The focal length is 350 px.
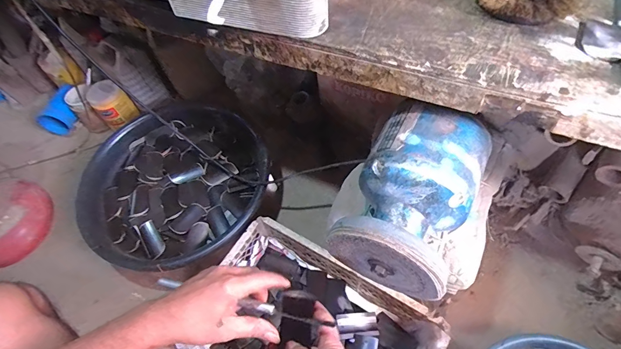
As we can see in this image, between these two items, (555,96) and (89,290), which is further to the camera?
(89,290)

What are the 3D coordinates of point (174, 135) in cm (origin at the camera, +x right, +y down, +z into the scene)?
(-35.2, -10.0, 91.2)

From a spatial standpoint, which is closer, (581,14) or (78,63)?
(581,14)

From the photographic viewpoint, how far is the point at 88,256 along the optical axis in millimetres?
848

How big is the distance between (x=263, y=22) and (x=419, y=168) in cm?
26.1

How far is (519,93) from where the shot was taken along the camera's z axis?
0.36 m

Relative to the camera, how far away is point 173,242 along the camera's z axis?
779 millimetres

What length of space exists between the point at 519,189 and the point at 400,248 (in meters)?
0.52

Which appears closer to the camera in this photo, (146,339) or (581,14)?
(146,339)

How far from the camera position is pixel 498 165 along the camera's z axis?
0.63 meters

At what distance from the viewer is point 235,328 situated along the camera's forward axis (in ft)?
1.28

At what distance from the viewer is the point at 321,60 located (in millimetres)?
442

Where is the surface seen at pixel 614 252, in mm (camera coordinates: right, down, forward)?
(521, 133, 601)

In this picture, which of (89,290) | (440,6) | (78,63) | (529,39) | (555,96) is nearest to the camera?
(555,96)

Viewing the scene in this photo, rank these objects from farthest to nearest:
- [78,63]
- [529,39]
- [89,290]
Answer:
[78,63] → [89,290] → [529,39]

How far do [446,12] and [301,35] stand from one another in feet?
0.62

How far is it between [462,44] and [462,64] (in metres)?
0.04

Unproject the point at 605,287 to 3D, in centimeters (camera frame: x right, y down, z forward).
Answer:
(56.8, 21.7, 67.5)

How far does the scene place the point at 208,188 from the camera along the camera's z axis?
32.22 inches

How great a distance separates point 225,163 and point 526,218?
0.69m

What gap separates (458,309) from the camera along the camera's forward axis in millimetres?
732

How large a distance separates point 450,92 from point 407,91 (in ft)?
0.16

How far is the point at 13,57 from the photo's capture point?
3.291ft
